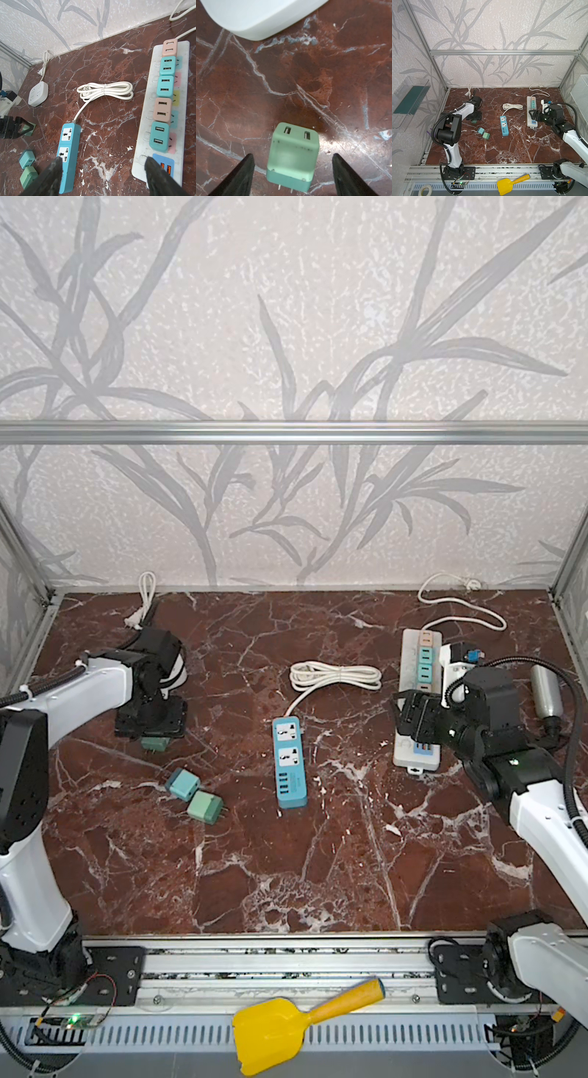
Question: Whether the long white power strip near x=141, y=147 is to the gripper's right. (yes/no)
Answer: Yes.

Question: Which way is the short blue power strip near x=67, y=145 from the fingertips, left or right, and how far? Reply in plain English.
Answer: The left/right displacement of the short blue power strip near x=67, y=145 relative to the tool tip is 9.1 centimeters to the left.

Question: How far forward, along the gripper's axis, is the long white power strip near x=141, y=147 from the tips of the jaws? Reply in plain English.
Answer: The axial distance from the jaws to the long white power strip near x=141, y=147 is 9.3 centimeters.

